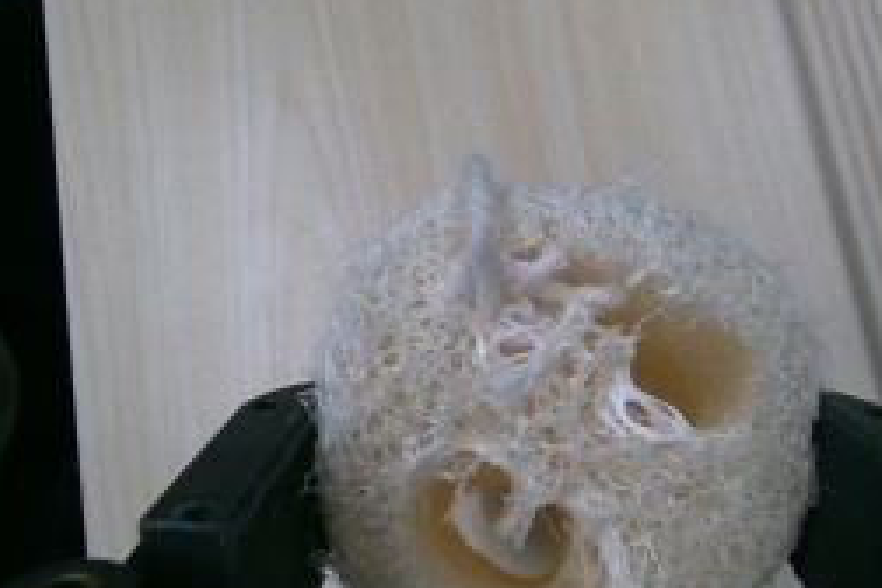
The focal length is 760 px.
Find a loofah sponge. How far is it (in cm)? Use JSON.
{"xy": [565, 386], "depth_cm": 7.0}
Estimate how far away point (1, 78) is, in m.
0.329
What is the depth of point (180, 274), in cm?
20.8
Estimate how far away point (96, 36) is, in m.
0.222
